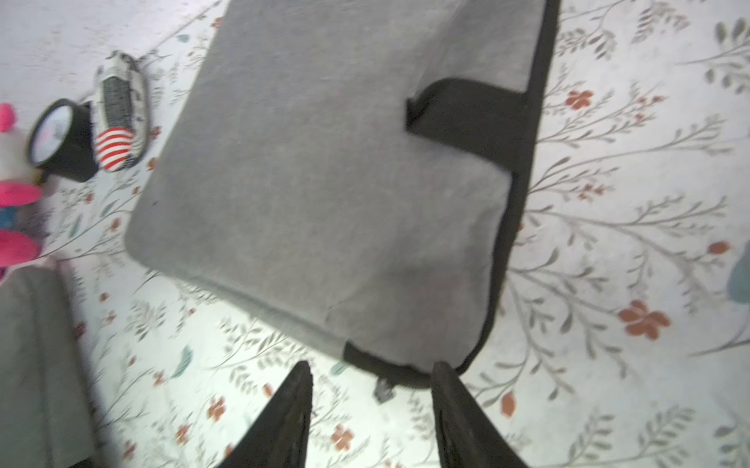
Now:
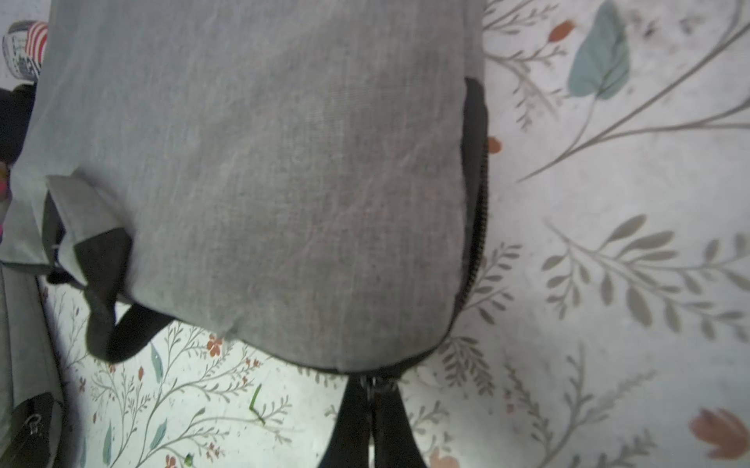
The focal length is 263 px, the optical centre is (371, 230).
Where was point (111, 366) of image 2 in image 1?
[182, 436]
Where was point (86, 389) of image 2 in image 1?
[136, 456]
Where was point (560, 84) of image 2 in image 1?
[720, 288]
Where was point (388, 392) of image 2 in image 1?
on the gripper
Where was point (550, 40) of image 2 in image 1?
[709, 251]
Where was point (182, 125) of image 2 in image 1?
[381, 240]
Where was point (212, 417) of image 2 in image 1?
out of view
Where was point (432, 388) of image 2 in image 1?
out of view
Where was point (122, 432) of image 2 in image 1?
out of view
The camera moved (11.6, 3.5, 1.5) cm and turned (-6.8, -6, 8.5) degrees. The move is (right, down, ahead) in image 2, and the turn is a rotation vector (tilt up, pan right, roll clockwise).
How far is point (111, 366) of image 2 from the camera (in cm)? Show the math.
Same point in image 1: (182, 436)
Lens distortion: small, but non-square pixels can throw off triangulation
Depth by eye ≈ 22.0 cm
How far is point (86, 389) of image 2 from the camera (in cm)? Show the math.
Same point in image 1: (136, 456)
Lens distortion: small, but non-square pixels can throw off triangulation
Depth by eye ≈ 23.5 cm
